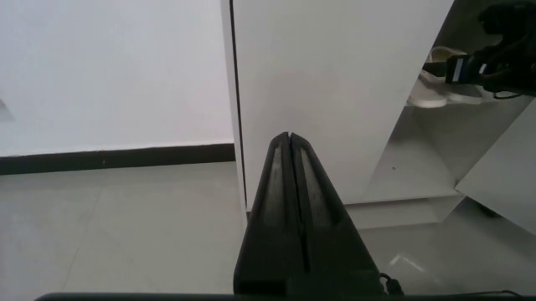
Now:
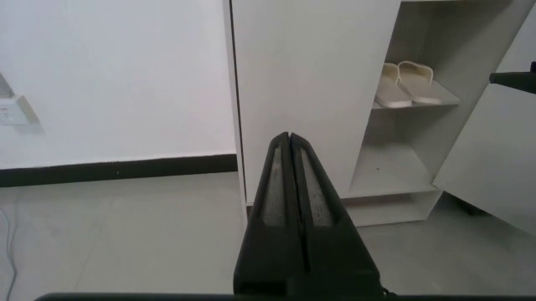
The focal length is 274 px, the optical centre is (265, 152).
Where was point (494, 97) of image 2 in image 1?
out of view
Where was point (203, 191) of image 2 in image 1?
[199, 184]
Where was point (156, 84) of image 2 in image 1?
[141, 65]
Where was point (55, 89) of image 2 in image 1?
[21, 70]
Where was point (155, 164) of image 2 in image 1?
[145, 153]
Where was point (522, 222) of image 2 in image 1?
out of view
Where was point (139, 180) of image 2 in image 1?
[128, 170]
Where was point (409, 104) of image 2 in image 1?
[444, 103]
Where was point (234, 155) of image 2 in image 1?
[234, 146]
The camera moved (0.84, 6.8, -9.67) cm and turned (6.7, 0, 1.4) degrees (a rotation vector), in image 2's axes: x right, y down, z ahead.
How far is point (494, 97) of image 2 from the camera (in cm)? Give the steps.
Same point in image 1: out of view, so can't triangulate
Depth ≈ 54.3 cm
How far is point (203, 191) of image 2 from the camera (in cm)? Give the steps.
Same point in image 1: (199, 184)
Lens distortion: small
With the camera's turn undone = (199, 184) rotated by (-6.7, 0, -1.4) degrees = (199, 219)
Shift in y = 219 - 191 = 28 px
Pixels from centre = 219 - 152 = 67 px
Depth = (focal length * move down - pixels from centre * move ahead) / shift = (274 * 6.8 - 67 * (-9.67)) / 28 = (1863.2 - (-647.89)) / 28 = 2511.09 / 28 = 89.7 cm
